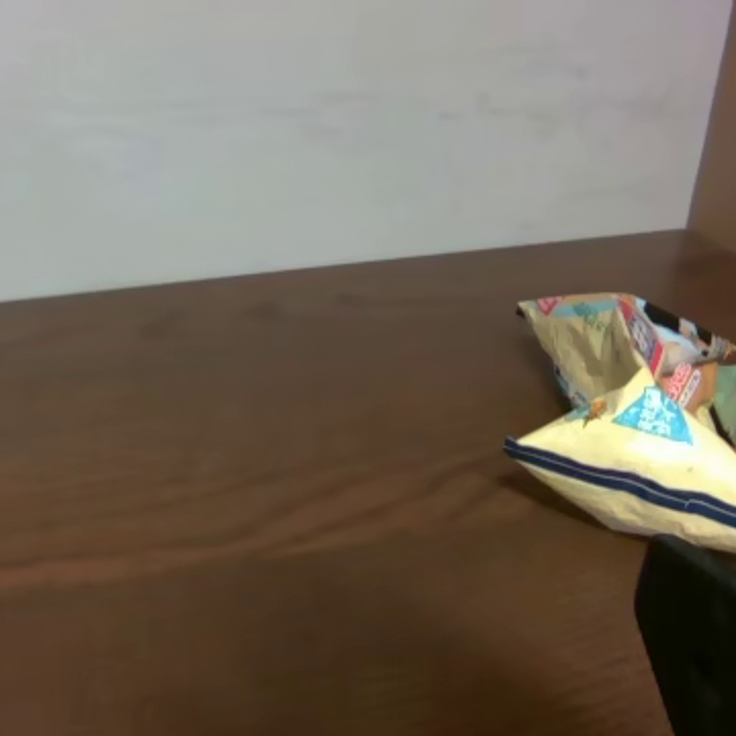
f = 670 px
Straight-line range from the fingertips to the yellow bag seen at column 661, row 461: 24 cm.
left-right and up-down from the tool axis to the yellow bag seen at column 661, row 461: 16 cm to the right and 8 cm down.
